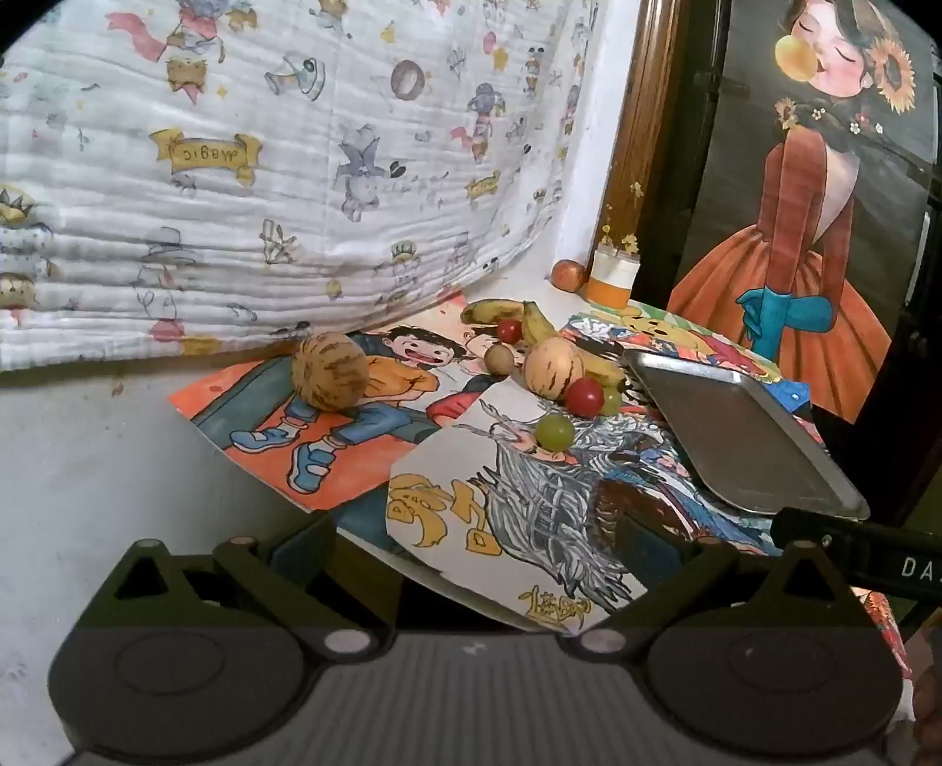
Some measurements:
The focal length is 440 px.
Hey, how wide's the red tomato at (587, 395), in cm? About 3.2 centimeters
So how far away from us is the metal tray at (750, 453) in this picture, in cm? About 35.2 centimeters
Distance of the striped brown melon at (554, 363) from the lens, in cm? About 34.6 centimeters
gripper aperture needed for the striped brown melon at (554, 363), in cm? About 5.2 centimeters
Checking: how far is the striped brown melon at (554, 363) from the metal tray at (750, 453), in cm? About 21.2 centimeters
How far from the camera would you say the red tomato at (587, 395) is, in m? About 0.335 meters
